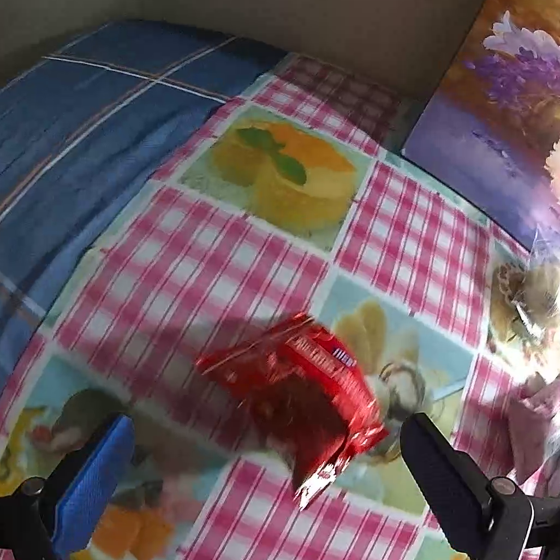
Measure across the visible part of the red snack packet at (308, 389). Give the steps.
Real span ~ 5.5 cm
Edges: (258, 427), (353, 357)
Span in pixels = sqrt((353 - 258)**2 + (427 - 357)**2) = 118 px
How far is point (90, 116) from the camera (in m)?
0.222
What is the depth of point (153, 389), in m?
0.166
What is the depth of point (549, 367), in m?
0.213
